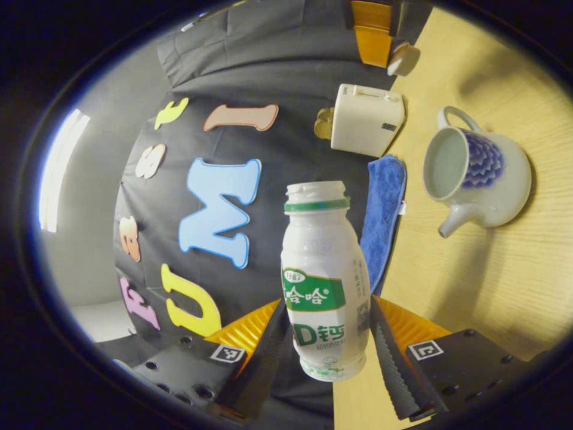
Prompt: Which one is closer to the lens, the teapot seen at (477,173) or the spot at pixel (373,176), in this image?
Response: The teapot seen at (477,173) sits closer.

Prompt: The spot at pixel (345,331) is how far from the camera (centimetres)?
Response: Approximately 9.0 cm.

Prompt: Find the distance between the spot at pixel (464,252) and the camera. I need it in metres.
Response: Approximately 0.122 m.

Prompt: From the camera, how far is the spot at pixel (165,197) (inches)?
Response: 28.4 in.

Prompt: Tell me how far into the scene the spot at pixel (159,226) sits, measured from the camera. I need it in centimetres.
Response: It's roughly 72.2 cm from the lens.

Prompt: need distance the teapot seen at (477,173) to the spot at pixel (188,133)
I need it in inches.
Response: Roughly 37.5 in in a straight line.

